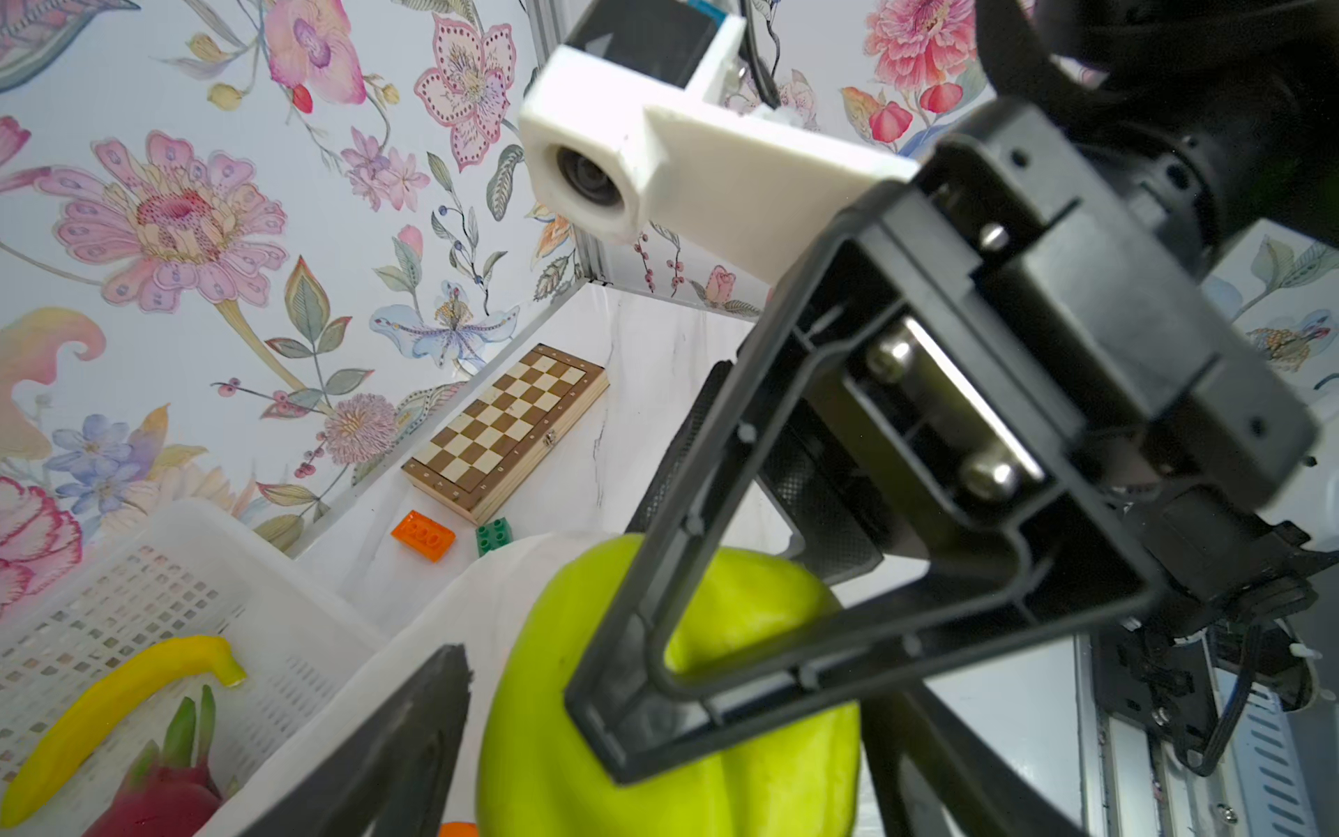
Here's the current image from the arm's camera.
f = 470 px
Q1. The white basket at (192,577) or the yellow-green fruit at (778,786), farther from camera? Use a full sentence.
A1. Given the white basket at (192,577) and the yellow-green fruit at (778,786), the farther one from the lens is the white basket.

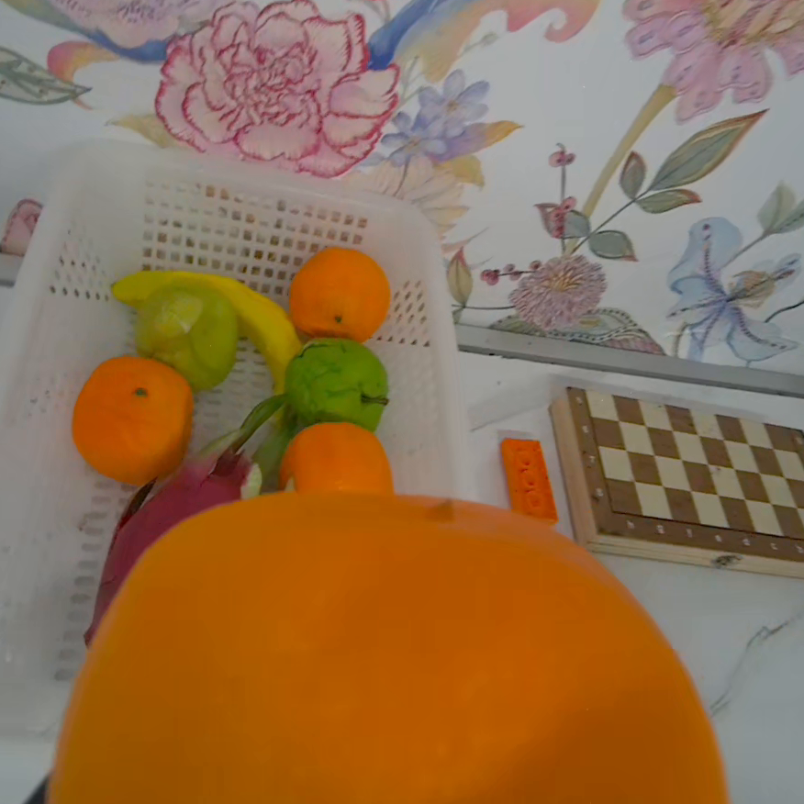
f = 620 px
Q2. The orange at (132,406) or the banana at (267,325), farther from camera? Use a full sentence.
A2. Given the orange at (132,406) and the banana at (267,325), the farther one from the lens is the banana.

